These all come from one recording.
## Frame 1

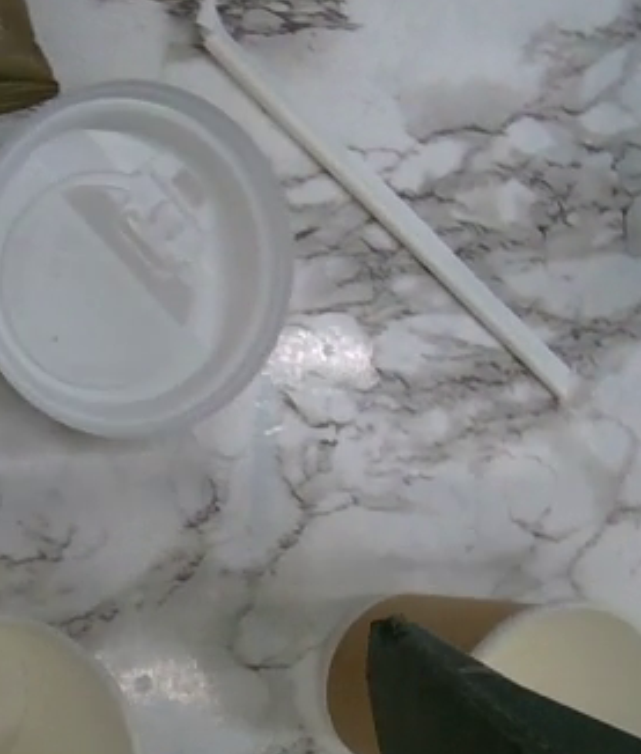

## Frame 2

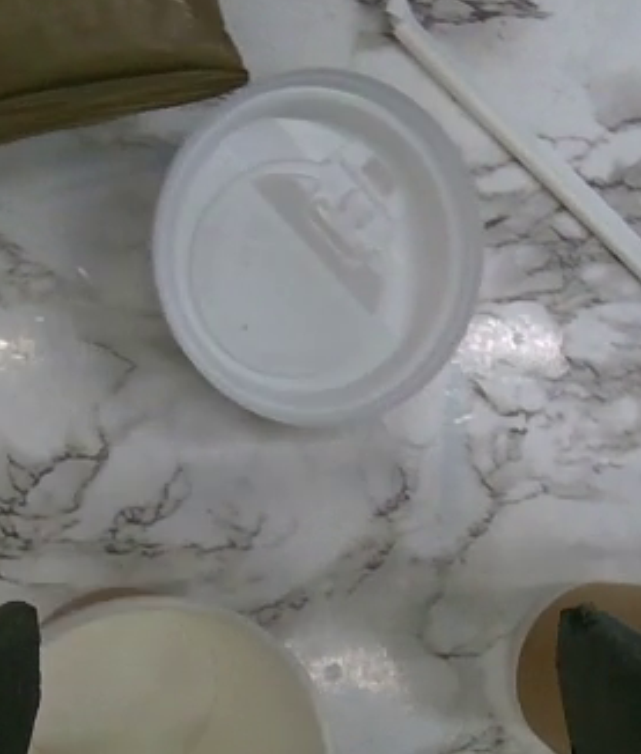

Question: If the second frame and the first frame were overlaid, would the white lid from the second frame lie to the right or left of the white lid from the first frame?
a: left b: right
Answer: b

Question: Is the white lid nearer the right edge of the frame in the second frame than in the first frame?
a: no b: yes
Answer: b

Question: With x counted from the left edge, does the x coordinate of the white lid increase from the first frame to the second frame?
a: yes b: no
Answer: a

